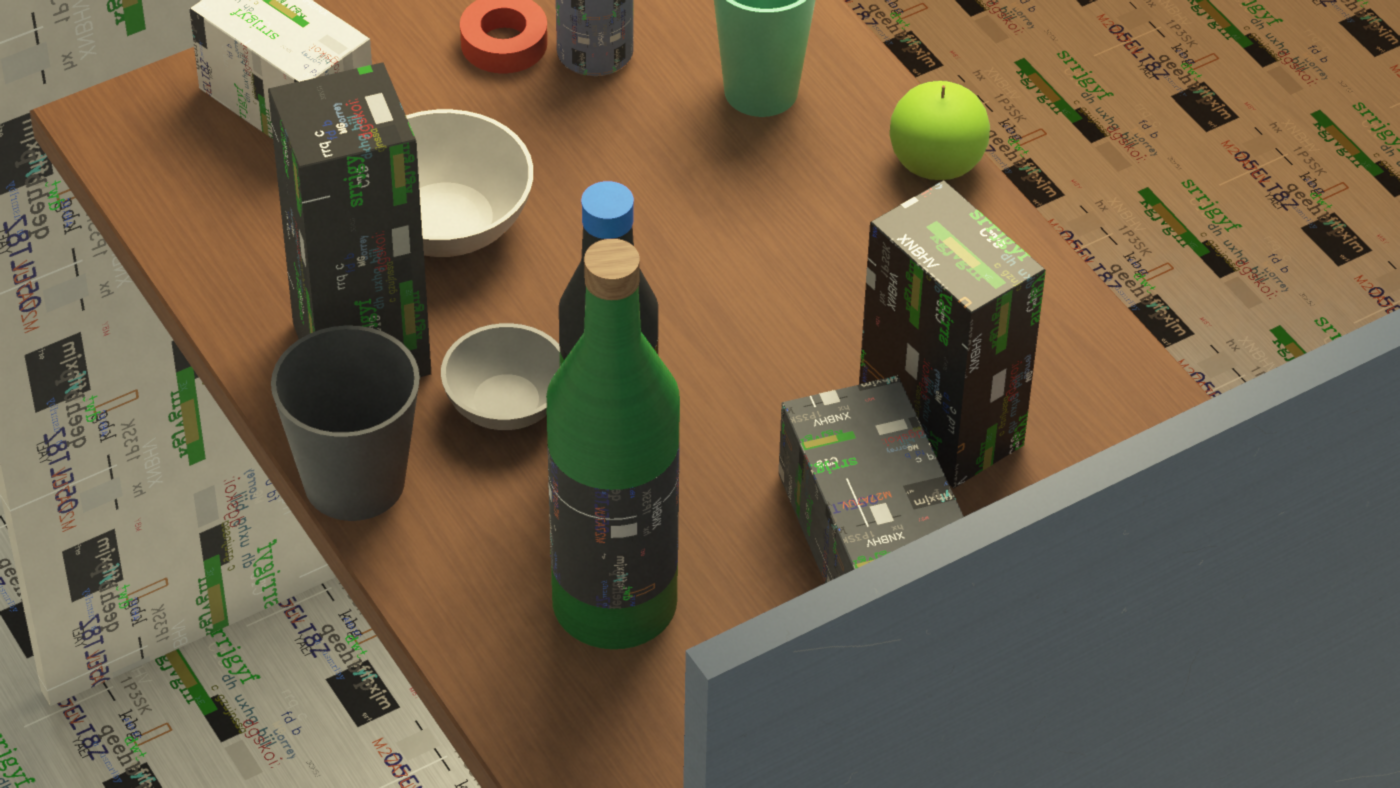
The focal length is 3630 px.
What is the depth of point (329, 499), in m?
2.22
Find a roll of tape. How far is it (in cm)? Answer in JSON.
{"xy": [503, 49], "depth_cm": 248.8}
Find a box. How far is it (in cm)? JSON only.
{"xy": [953, 326], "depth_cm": 216.3}
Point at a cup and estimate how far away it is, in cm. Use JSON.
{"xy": [345, 400], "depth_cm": 225.0}
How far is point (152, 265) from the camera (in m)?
2.38
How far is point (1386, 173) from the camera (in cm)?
375.6
